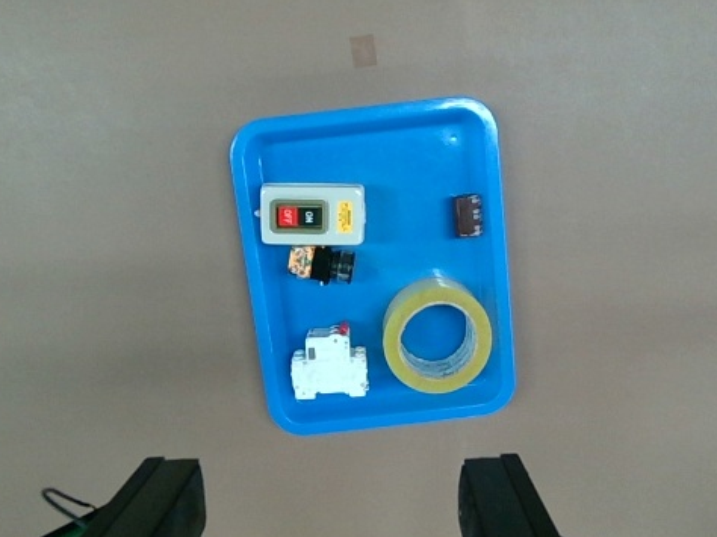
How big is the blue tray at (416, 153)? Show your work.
Physical span: about 33.1 cm
Edge pixels: (359, 109), (395, 424)
Span in the image = sqrt((395 - 359)^2 + (424 - 109)^2) = 317 px
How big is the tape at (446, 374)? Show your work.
Physical span: about 11.8 cm
Edge pixels: (437, 277), (437, 392)
Span in the image = 392 - 277 = 115 px
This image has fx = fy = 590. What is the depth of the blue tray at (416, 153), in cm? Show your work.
Distance from the camera = focal length * physical span / span in the image = 590 * 33.1 / 317 = 61.6 cm
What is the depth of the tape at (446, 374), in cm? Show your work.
Distance from the camera = focal length * physical span / span in the image = 590 * 11.8 / 115 = 60.5 cm
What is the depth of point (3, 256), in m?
0.62
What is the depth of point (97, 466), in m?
0.67
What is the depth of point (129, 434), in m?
0.66
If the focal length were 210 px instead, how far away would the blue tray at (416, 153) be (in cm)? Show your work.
Distance from the camera = focal length * physical span / span in the image = 210 * 33.1 / 317 = 21.9 cm
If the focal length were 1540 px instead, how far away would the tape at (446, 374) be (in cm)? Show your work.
Distance from the camera = focal length * physical span / span in the image = 1540 * 11.8 / 115 = 158.0 cm
